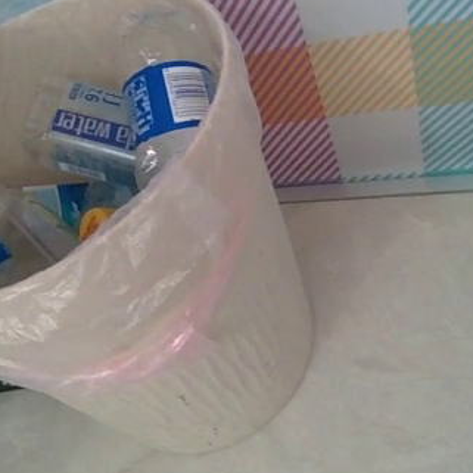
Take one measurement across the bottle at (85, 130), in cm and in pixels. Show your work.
Physical size ≈ 6.1 cm
Edge pixels: (76, 174), (95, 86)
Size in pixels = √((95 - 76)² + (174 - 86)²) = 90 px
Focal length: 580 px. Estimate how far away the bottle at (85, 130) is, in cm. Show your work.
Depth = focal length × physical size / size in pixels = 580 × 6.1 / 90 = 39.3 cm
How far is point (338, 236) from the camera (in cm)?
58.5
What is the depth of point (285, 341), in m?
0.45
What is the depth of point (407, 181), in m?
0.61
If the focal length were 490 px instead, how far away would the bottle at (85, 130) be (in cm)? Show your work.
Depth = focal length × physical size / size in pixels = 490 × 6.1 / 90 = 33.2 cm
